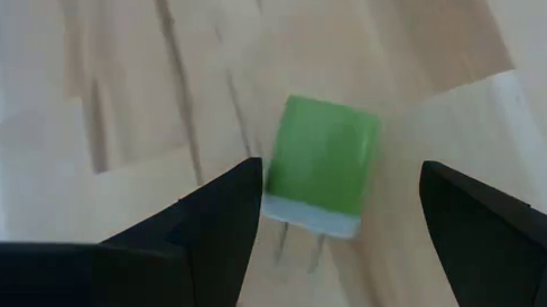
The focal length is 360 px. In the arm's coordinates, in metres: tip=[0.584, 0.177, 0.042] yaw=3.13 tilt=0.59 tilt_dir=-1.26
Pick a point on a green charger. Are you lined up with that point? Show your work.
Green charger: pixel (321, 165)
Going straight down, the gripper lands at: (343, 176)
Offset right in the image ≈ -0.005 m
Offset up in the image ≈ 0.003 m
Image right, in the arm's axes = (cos(yaw), sin(yaw)) = (cos(3.13), sin(3.13)) = (-1.000, 0.012)
Image up, in the arm's axes = (-sin(yaw), cos(yaw)) = (-0.012, -1.000)
Move = offset right × image right + offset up × image up = -0.005 × (-1.000, 0.012) + 0.003 × (-0.012, -1.000) = (0.005, -0.003) m
New position = tip + move = (0.584, 0.177) + (0.005, -0.003) = (0.589, 0.174) m
Distance to move = √(0.005² + (-0.003)²) = 0.006 m
Lined up (within 0.02 m)? 0.006 < 0.02, so yes
